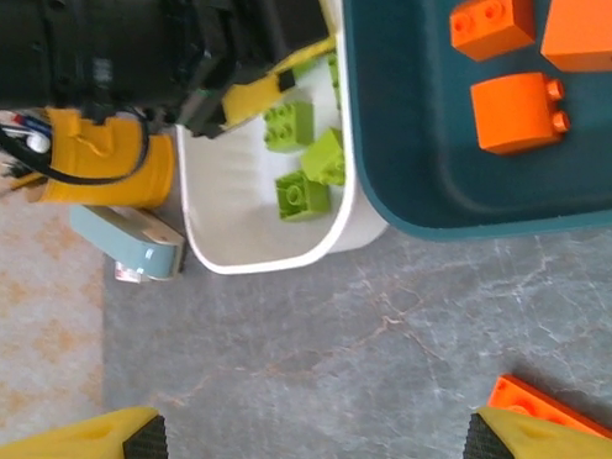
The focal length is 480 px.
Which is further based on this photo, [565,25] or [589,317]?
[589,317]

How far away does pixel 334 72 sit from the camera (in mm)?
329

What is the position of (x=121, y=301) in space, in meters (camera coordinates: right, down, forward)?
(-0.222, 0.087, 0.581)

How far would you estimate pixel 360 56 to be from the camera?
25.2cm

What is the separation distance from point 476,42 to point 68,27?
0.19 m

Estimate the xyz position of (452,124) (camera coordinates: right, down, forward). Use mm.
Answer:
(84, -60, 277)

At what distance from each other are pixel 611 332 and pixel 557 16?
0.14 metres

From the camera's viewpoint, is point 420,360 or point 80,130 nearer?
point 420,360

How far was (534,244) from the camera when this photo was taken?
0.25 meters

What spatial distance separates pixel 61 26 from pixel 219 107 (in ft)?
0.33

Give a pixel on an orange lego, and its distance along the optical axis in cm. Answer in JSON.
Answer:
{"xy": [549, 406], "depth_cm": 22.5}

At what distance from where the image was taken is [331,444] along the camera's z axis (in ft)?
1.12

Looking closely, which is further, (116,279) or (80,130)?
(116,279)

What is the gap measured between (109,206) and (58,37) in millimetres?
335

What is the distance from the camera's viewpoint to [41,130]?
1.350ft

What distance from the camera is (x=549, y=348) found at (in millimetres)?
239

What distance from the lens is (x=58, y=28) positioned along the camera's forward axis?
7.82 inches

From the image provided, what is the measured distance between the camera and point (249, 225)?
1.285 feet
